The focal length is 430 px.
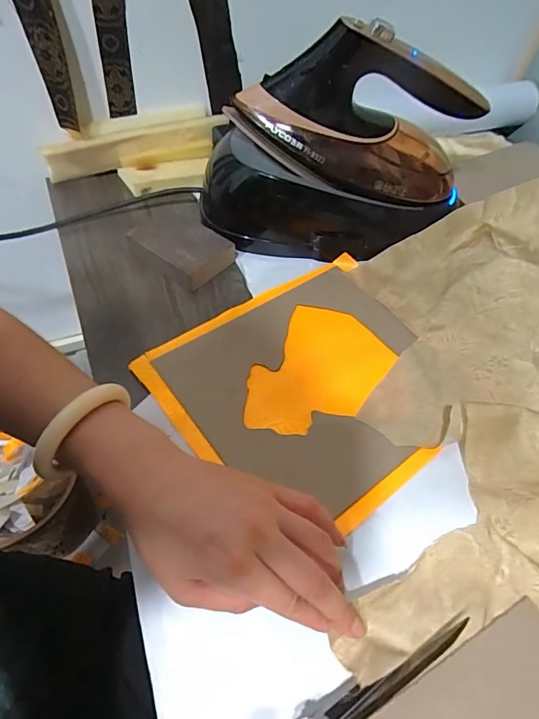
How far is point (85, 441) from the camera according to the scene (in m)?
0.28

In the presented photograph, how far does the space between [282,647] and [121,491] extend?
0.468 ft

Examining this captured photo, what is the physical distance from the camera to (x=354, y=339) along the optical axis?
0.43 m

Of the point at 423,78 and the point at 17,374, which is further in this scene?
the point at 423,78

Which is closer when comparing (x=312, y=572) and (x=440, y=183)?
(x=312, y=572)

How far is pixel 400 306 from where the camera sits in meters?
0.46

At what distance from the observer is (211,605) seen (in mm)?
264

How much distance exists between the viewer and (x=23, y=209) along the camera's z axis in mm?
547

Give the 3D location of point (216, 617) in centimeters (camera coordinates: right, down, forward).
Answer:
(-3.5, 16.8, 28.3)

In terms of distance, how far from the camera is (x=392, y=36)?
1.281 feet

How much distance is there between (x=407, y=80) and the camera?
418mm

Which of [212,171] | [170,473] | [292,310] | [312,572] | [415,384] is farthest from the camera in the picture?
[212,171]

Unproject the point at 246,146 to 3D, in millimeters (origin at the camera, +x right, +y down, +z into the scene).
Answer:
(-23, -214, 436)

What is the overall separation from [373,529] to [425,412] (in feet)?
0.40

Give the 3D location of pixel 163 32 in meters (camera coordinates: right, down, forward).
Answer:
(-0.119, -0.367, 0.486)

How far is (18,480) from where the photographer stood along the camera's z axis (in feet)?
2.61

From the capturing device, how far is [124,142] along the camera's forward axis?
52.6 centimetres

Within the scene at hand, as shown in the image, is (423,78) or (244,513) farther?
(423,78)

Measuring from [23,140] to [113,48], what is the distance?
0.15m

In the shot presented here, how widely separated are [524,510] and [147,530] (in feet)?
0.87

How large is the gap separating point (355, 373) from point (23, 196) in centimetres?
46.4

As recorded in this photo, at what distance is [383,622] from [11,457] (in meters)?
0.82

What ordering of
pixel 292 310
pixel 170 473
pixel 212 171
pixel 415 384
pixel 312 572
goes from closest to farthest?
pixel 312 572, pixel 170 473, pixel 415 384, pixel 292 310, pixel 212 171
